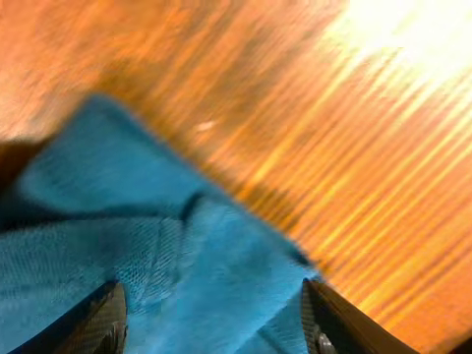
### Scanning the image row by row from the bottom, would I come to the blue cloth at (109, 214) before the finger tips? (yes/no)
No.

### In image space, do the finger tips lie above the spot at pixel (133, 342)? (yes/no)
Yes.

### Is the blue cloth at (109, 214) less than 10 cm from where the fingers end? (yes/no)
Yes.

